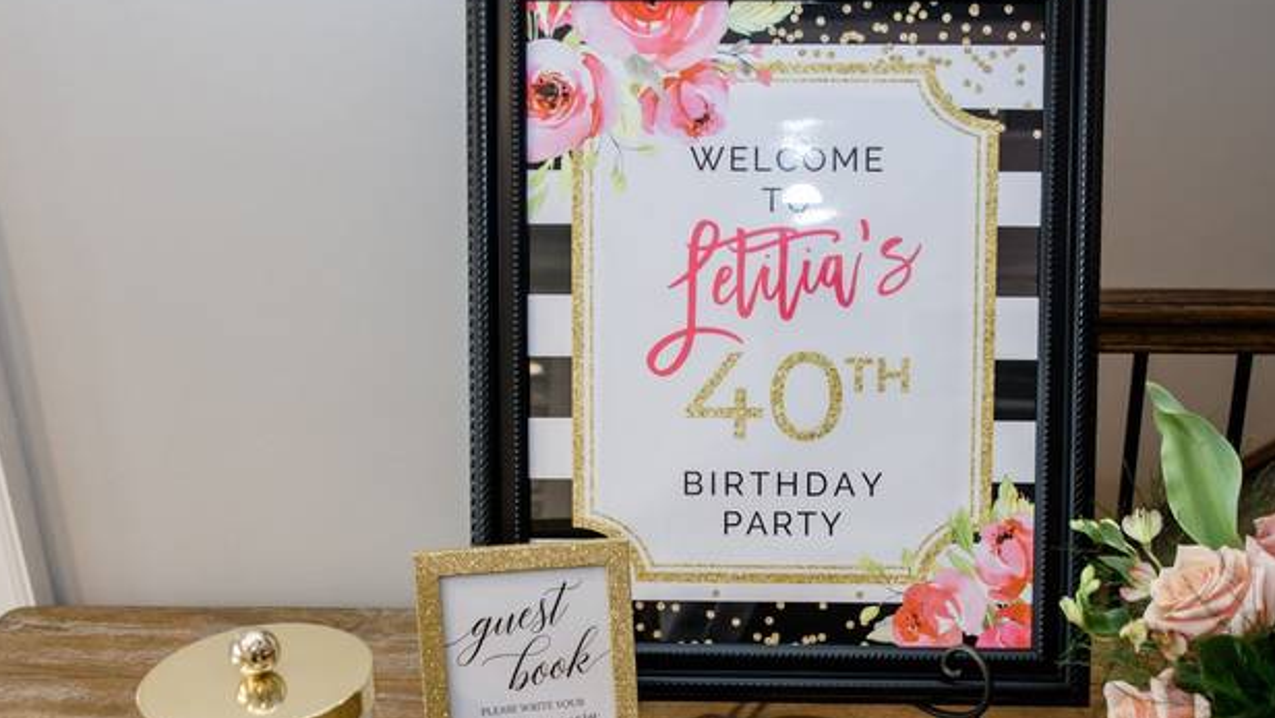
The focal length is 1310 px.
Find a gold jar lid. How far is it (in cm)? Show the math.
Location: (255, 694)
Endpoints: (143, 714), (369, 671)
Size in the image = sqrt((369 - 143)**2 + (714 - 671)**2) = 230 px
Real size ~ 14.0 cm
Depth = focal length * real size / size in the image = 1310 * 14.0 / 230 = 79.7 cm
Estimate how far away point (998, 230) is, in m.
1.028
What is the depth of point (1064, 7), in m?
1.007
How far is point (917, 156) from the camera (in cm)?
102.8
